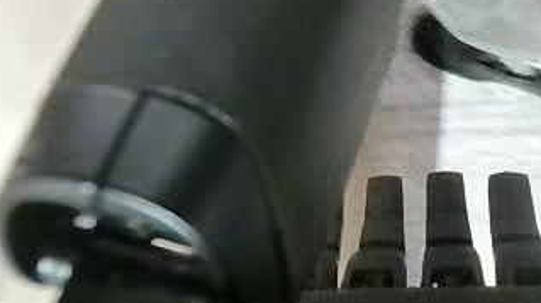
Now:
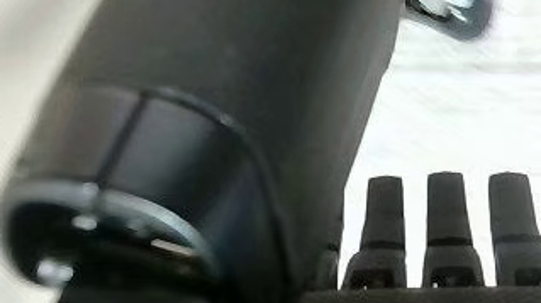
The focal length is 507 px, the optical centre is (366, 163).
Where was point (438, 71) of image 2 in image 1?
[525, 133]
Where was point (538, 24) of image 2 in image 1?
out of view
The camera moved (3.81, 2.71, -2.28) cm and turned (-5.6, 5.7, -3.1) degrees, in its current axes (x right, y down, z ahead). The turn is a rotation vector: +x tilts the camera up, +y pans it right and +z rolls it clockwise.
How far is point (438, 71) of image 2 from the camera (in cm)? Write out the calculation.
Same point in image 1: (525, 133)
Lens distortion: small
With the camera's turn undone = (525, 133) rotated by (5.6, -5.7, 3.1) degrees = (475, 91)
Shift in x = 475 - 438 = 37 px
Pixels from centre = 475 - 366 = 109 px
Depth = (focal length · move right - pixels from centre · move ahead) / shift = (507 · 3.81 - 109 · (-2.28)) / 37 = (1931.67 - (-248.52)) / 37 = 2180.19 / 37 = 58.9 cm
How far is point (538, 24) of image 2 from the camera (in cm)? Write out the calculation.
Same point in image 1: out of view, so can't triangulate
Estimated depth ≈ 56.7 cm
